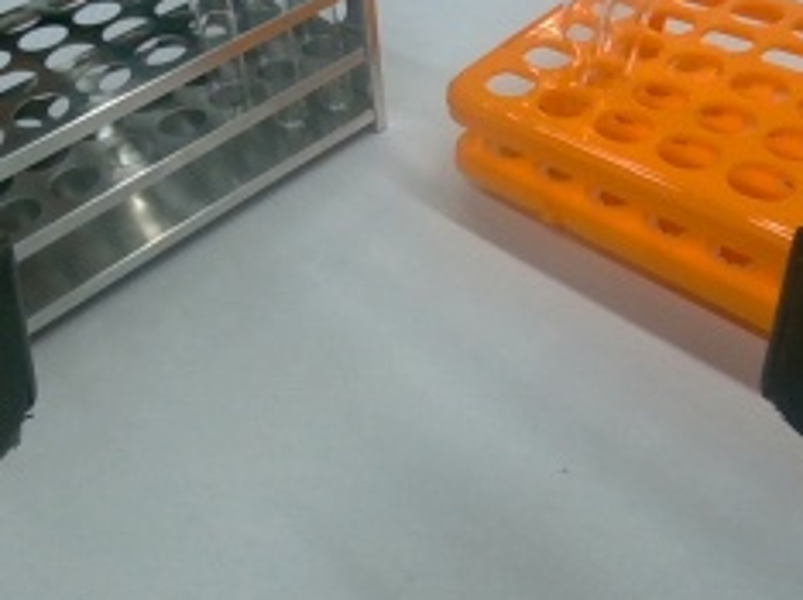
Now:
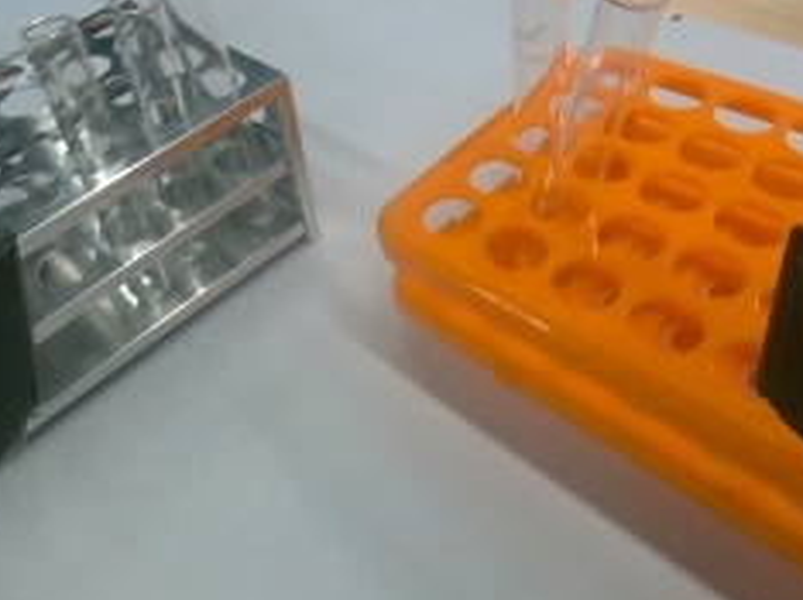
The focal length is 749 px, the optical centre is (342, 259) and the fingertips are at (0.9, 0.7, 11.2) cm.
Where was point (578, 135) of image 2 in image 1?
[613, 29]
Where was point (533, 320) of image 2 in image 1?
[580, 152]
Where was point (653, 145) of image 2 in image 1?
[679, 34]
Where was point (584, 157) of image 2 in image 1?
[619, 44]
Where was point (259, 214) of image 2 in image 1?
[334, 101]
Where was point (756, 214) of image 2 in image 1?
[765, 79]
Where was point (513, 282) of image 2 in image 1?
[563, 126]
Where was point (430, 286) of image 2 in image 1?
[488, 143]
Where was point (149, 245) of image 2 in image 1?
[248, 108]
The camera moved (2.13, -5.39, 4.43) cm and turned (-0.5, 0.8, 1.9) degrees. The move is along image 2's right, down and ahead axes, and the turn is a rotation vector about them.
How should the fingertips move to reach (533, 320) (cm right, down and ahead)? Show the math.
In image 1: (580, 152)
Lens distortion: small
Corrected for the turn = (580, 152) rotated by (0.5, -0.8, -1.9) degrees = (565, 138)
Shift in y = 138 - 320 = -182 px
Pixels from centre = 138 - 259 = -121 px
Depth = (focal length * move down - pixels from centre * move ahead) / shift = (749 * (-5.39) - (-121) * 4.43) / (-182) = (-4037.11 - (-536.03)) / (-182) = -3501.08 / (-182) = 19.2 cm
Right of the camera = (x - centre x) * depth / focal length = (533 - 342) * 19.2 / 749 = 4.9 cm
Down from the camera = (y - centre y) * depth / focal length = (320 - 259) * 19.2 / 749 = 1.6 cm
From the fingertips = (right, down, depth) - fingertips = (4.9, 1.6, 19.2) - (0.9, 0.7, 11.2) = (4.0, 0.9, 8.0) cm
Between the fingers? no
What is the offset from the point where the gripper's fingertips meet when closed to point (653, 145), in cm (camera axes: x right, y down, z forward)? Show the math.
In image 1: (679, 34)
Lens distortion: small
Corrected for the turn = (679, 34) rotated by (0.5, -0.8, -1.9) degrees = (660, 17)
Shift in y = 17 - 145 = -128 px
Pixels from centre = 17 - 259 = -242 px
Depth = (focal length * move down - pixels from centre * move ahead) / shift = (749 * (-5.39) - (-242) * 4.43) / (-128) = (-4037.11 - (-1072.06)) / (-128) = -2965.05 / (-128) = 23.2 cm
Right of the camera = (x - centre x) * depth / focal length = (653 - 342) * 23.2 / 749 = 9.6 cm
Down from the camera = (y - centre y) * depth / focal length = (145 - 259) * 23.2 / 749 = -3.5 cm
From the fingertips = (right, down, depth) - fingertips = (9.6, -3.5, 23.2) - (0.9, 0.7, 11.2) = (8.7, -4.2, 12.0) cm
Between the fingers? no
